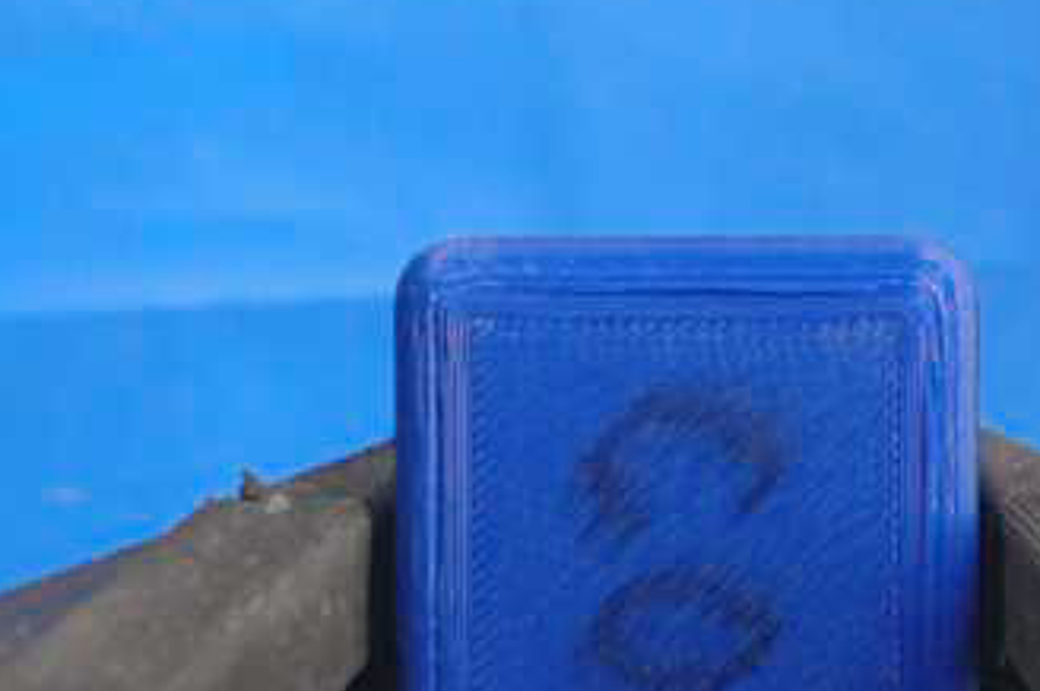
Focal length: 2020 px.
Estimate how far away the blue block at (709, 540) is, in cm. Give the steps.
True size ≈ 3.9 cm
Endpoints: (397, 540), (978, 540)
Apparent size = 978 − 397 = 581 px
Distance from the camera = focal length × true size / apparent size = 2020 × 3.9 / 581 = 13.6 cm
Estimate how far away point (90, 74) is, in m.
0.445
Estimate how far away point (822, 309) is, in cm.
13.3
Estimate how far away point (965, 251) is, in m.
0.437
